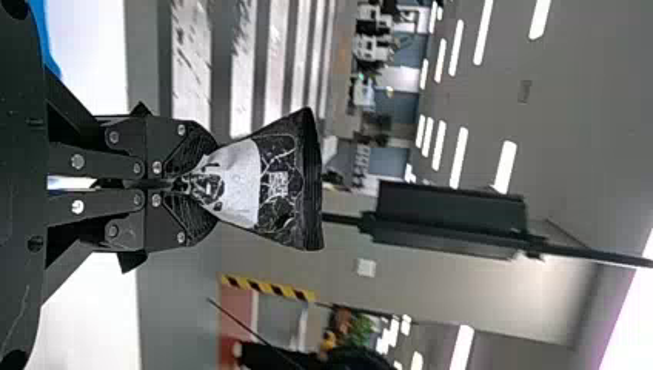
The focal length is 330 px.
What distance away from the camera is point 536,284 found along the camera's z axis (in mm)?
2277

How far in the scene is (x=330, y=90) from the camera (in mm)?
6748

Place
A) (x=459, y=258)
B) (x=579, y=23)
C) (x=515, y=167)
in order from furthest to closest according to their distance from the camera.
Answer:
(x=515, y=167), (x=579, y=23), (x=459, y=258)

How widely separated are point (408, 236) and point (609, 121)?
6.064 feet

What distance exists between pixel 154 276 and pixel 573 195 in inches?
120.56

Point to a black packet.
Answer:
[285,158]

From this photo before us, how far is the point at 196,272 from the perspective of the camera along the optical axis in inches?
92.30

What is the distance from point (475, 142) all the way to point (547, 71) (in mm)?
2292

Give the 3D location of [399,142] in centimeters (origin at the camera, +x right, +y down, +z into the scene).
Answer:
(310.8, -176.1, 1425.4)

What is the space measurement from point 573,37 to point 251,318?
13.682ft

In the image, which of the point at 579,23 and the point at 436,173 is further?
the point at 436,173

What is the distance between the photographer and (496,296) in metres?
2.345

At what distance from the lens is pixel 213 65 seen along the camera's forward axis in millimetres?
2197

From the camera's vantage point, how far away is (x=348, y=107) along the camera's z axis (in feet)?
31.254

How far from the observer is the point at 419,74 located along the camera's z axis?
13509mm

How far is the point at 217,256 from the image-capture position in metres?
2.649

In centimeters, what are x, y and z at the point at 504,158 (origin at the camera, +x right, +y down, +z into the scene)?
(224.2, -32.6, 418.9)

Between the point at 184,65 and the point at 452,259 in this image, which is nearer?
the point at 184,65
